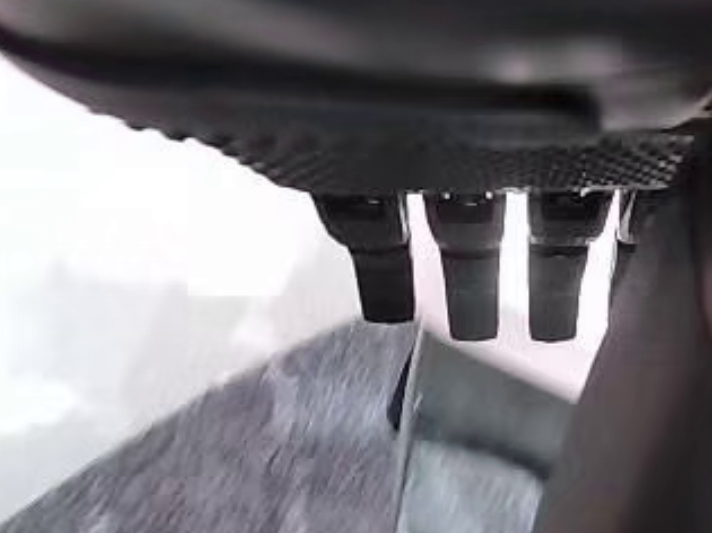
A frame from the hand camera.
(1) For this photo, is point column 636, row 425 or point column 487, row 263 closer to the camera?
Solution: point column 636, row 425
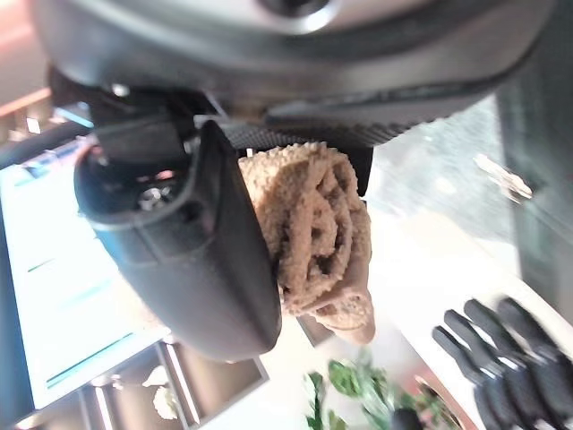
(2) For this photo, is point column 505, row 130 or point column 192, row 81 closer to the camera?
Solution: point column 192, row 81
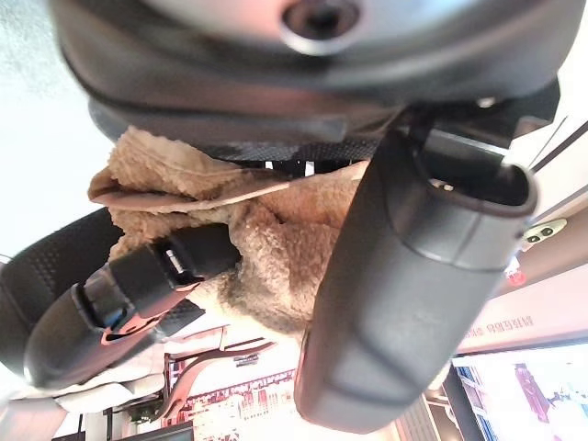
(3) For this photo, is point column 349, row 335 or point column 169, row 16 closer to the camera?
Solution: point column 169, row 16
